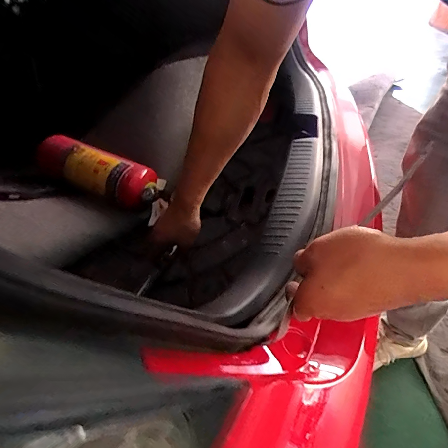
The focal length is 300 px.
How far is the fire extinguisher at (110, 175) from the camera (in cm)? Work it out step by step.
Edge pixels: (41, 142), (167, 206)
True size ≈ 33.4 cm
Size in the image = √((167 - 41)² + (206 - 142)²) = 141 px
Distance = focal length × true size / size in the image = 300 × 33.4 / 141 = 71.1 cm
